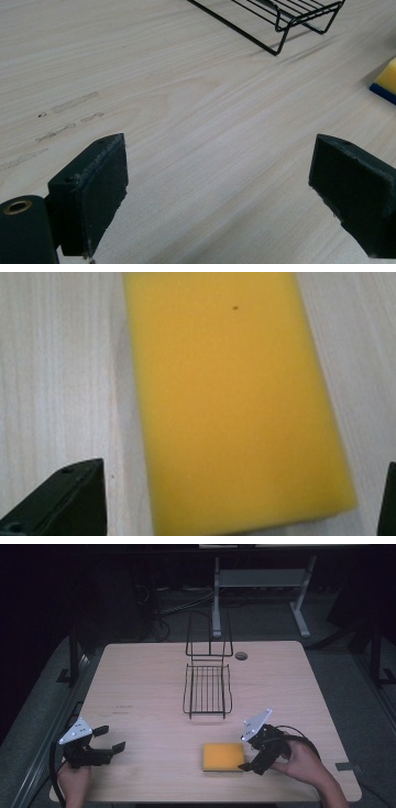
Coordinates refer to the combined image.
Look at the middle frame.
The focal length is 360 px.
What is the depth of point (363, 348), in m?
0.171
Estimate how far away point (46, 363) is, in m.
0.175
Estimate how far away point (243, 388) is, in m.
0.132
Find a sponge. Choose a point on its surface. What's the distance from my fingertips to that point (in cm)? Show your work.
Where the fingertips would meet: pixel (235, 472), depth ≈ 11.2 cm
Sponge: pixel (233, 393), depth ≈ 13.2 cm
Forward = object depth − fingertip depth = 13.2 − 11.2 = 2.0 cm
Right of the fingertips ≈ 0.1 cm
Down from the fingertips ≈ -2.8 cm
Distance = √(forward² + right² + down²) = √(2.0² + 0.1² + (-2.8)²) = 3.4 cm
